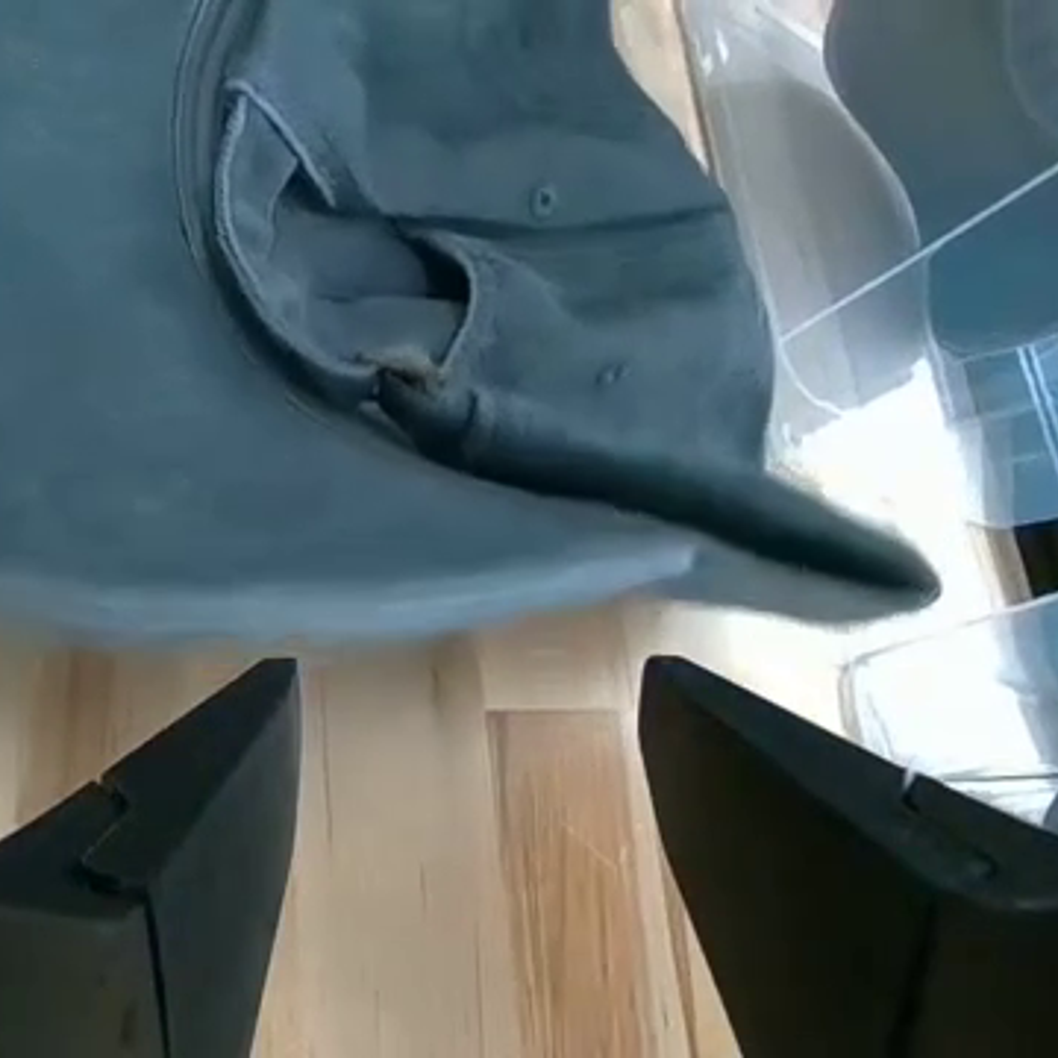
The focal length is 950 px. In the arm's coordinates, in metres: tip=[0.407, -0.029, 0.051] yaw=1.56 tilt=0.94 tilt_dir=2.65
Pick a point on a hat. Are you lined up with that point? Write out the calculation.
Hat: pixel (224, 310)
Spot straight below the gripper: (265, 774)
Error right in the picture ~ -0.021 m
Error up in the picture ~ 0.072 m
Picture right, in the arm's axes = (cos(yaw), sin(yaw)) = (cos(1.56), sin(1.56)) = (0.011, 1.000)
Picture up, in the arm's axes = (-sin(yaw), cos(yaw)) = (-1.000, 0.011)
Move = error right * picture right + error up * picture up = -0.021 * (0.011, 1.000) + 0.072 * (-1.000, 0.011) = (-0.072, -0.020) m
Target = tip + move = (0.407, -0.029) + (-0.072, -0.020) = (0.335, -0.049) m
Distance to move = sqrt((-0.072)**2 + (-0.020)**2) = 0.075 m
Lined up (within 0.02 m)? 0.075 >= 0.02, so no
